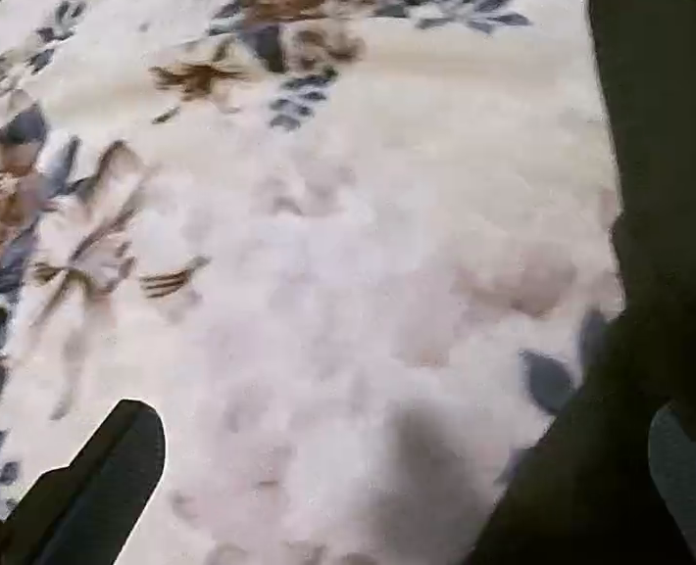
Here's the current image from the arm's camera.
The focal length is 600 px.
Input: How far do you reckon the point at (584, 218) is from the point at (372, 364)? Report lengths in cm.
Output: 8.8 cm.
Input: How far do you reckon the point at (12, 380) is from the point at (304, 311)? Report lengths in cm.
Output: 16.5 cm.
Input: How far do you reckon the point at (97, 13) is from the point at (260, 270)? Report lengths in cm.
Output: 27.9 cm.
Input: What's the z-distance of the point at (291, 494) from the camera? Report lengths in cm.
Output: 19.3 cm.
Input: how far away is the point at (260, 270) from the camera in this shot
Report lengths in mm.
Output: 232 mm.
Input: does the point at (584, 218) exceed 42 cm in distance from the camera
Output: Nope.
